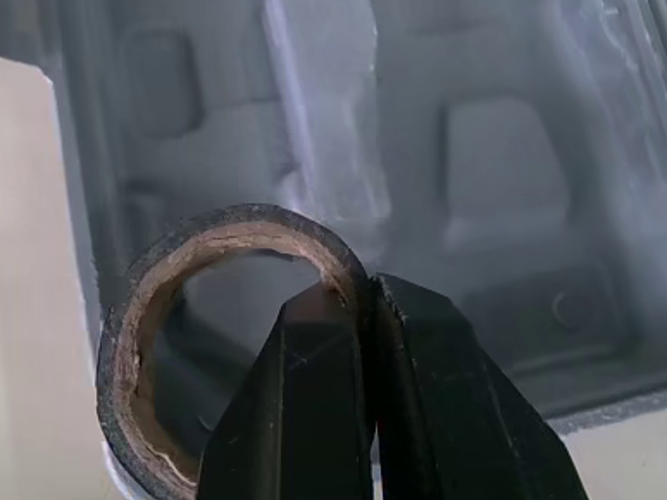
distance from the tape roll seen at [124, 404] to pixel [316, 302] is roughly 1.1 inches
Relative to the camera, the tape roll seen at [124, 404] sits at a depth of 3.4 inches.
For pixel [147, 206] versus pixel [174, 473], the deeper object is pixel [147, 206].
Pixel [316, 302] has a depth from the camera of 3.5 inches.
From the viewpoint of this photo, pixel [128, 92] is 5.1 inches away.
